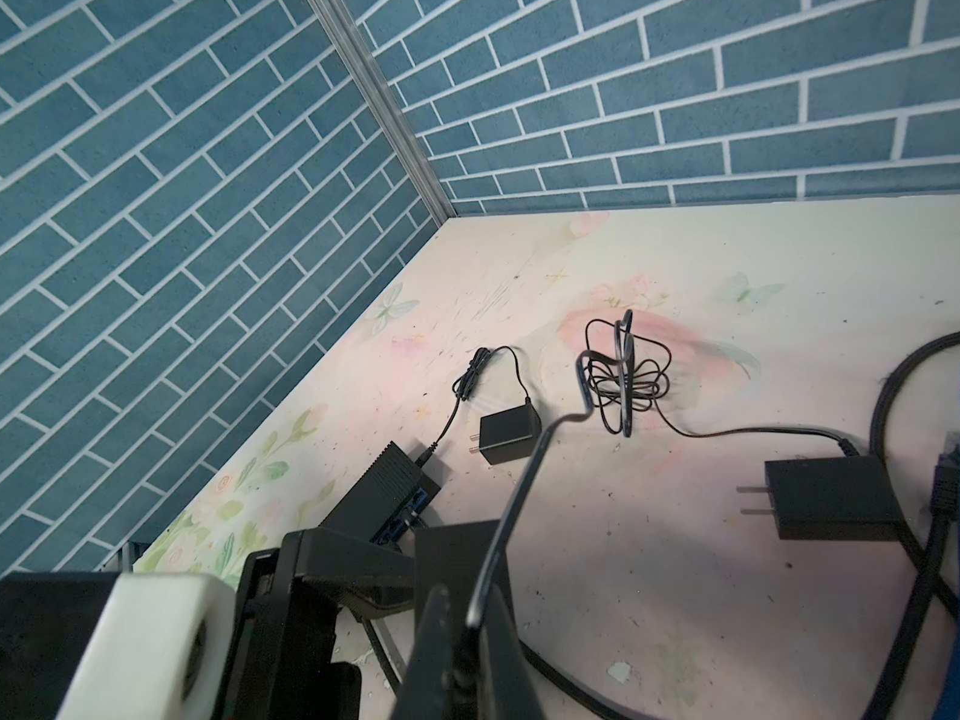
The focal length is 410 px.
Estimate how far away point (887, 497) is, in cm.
19.9
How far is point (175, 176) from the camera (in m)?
0.548
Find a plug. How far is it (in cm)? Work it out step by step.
Location: (509, 431)
Edges: (496, 413), (514, 459)
Size in the image = sqrt((514 - 496)^2 + (459 - 413)^2) = 49 px
True size: about 4.0 cm
Distance from the camera = focal length * true size / size in the image = 410 * 4.0 / 49 = 33.5 cm
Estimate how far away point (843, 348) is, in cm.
27.8
